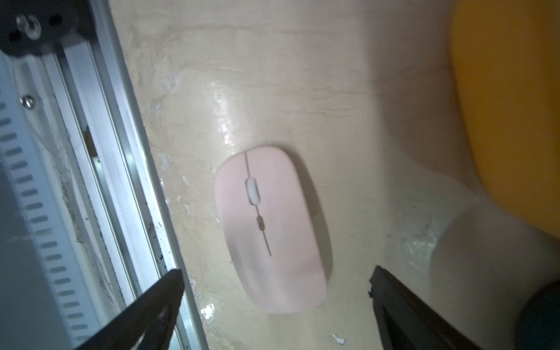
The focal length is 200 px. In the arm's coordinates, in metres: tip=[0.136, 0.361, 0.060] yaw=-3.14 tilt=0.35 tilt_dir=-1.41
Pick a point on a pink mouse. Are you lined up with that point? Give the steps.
Pink mouse: pixel (263, 213)
Going straight down, the gripper lands at: (280, 249)
Error right in the picture ≈ -0.011 m
Error up in the picture ≈ 0.023 m
Picture right, in the arm's axes = (cos(yaw), sin(yaw)) = (cos(-3.14), sin(-3.14)) = (-1.000, -0.002)
Picture up, in the arm's axes = (-sin(yaw), cos(yaw)) = (0.002, -1.000)
Move = error right × picture right + error up × picture up = -0.011 × (-1.000, -0.002) + 0.023 × (0.002, -1.000) = (0.011, -0.023) m
New position = tip + move = (0.136, 0.361) + (0.011, -0.023) = (0.147, 0.338) m
Length of the move = √(0.011² + (-0.023)²) = 0.025 m
Lined up (within 0.02 m)? 0.025 ≥ 0.02, so no
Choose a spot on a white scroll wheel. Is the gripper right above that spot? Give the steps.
White scroll wheel: pixel (251, 181)
Going straight down, the gripper lands at: (280, 249)
Error right in the picture ≈ -0.019 m
Error up in the picture ≈ 0.042 m
Picture right, in the arm's axes = (cos(yaw), sin(yaw)) = (cos(-3.14), sin(-3.14)) = (-1.000, -0.002)
Picture up, in the arm's axes = (-sin(yaw), cos(yaw)) = (0.002, -1.000)
Move = error right × picture right + error up × picture up = -0.019 × (-1.000, -0.002) + 0.042 × (0.002, -1.000) = (0.019, -0.042) m
New position = tip + move = (0.136, 0.361) + (0.019, -0.042) = (0.155, 0.319) m
Length of the move = √(0.019² + (-0.042)²) = 0.046 m
Lined up (within 0.02 m)? 0.046 ≥ 0.02, so no
